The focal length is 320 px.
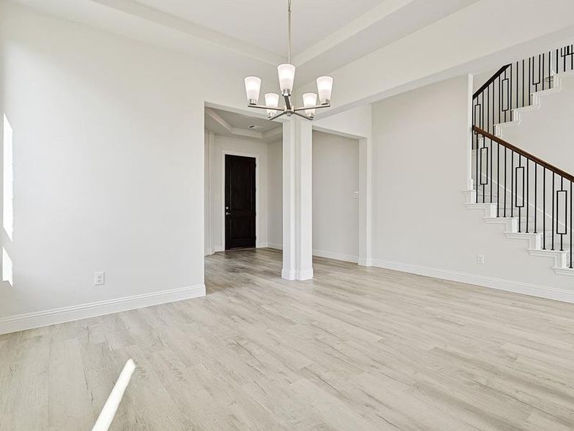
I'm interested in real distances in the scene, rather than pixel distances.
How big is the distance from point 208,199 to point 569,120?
6.75 m

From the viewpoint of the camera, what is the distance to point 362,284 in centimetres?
451

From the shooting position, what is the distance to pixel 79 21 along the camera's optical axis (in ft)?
10.2

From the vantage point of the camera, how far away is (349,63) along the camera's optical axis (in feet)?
12.8

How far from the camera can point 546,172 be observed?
4.55m

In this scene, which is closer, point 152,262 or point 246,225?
point 152,262

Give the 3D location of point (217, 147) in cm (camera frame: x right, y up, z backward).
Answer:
(-168, 166, -774)

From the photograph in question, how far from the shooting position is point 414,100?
5.28m

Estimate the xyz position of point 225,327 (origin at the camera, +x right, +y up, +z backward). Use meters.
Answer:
(-0.56, -1.03, -2.90)

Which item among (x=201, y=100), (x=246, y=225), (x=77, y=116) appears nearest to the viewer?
(x=77, y=116)

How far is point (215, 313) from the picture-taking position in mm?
3296

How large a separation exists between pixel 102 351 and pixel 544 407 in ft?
9.63

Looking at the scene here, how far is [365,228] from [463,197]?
1843 millimetres

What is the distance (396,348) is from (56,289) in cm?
310

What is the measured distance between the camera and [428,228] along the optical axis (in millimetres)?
5089

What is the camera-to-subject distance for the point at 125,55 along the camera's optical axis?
339cm

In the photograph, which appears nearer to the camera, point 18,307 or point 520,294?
point 18,307

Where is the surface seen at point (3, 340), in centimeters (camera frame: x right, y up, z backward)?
(-231, -102, -264)

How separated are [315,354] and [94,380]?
4.86 feet

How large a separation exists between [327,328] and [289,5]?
2910 millimetres

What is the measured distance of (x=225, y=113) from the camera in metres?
6.27

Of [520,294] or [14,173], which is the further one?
[520,294]

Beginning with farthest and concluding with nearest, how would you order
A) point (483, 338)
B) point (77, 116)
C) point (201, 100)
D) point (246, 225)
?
point (246, 225), point (201, 100), point (77, 116), point (483, 338)
